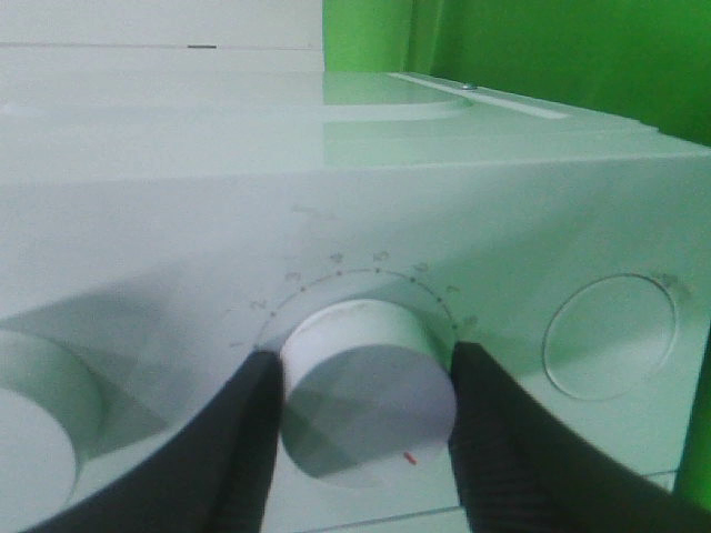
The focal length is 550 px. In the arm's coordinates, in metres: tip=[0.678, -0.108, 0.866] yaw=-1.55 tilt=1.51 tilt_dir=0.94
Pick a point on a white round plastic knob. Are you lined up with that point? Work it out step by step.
White round plastic knob: at (367, 383)
Where the gripper would land if lowered straight down: (356, 390)
Offset right in the picture: about 0.016 m
Offset up in the picture: about 0.002 m
Picture right, in the arm's axes = (cos(yaw), sin(yaw)) = (cos(-1.55), sin(-1.55)) = (0.021, -1.000)
Picture up, in the arm's axes = (-sin(yaw), cos(yaw)) = (1.000, 0.021)
Move = offset right * picture right + offset up * picture up = 0.016 * (0.021, -1.000) + 0.002 * (1.000, 0.021) = (0.002, -0.016) m
Target = tip + move = (0.678, -0.108) + (0.002, -0.016) = (0.680, -0.124) m
Length of the move = sqrt(0.002^2 + (-0.016)^2) = 0.016 m
Lined up (within 0.02 m)? 0.016 < 0.02, so yes
